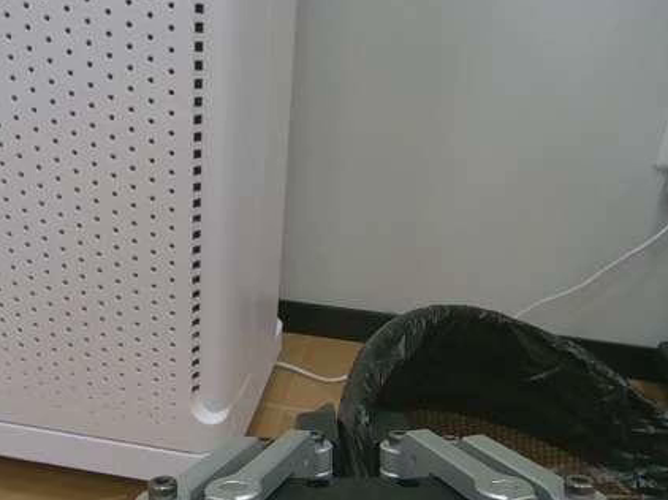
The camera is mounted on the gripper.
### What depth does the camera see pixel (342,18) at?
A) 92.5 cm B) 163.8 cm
A

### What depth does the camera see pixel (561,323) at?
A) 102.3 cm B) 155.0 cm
A

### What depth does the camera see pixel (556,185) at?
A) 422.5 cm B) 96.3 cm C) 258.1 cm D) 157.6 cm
B

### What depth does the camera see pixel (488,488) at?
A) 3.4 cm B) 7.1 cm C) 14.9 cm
C

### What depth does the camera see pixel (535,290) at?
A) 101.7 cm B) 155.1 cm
A

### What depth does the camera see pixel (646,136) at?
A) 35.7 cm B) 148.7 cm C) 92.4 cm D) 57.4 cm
C

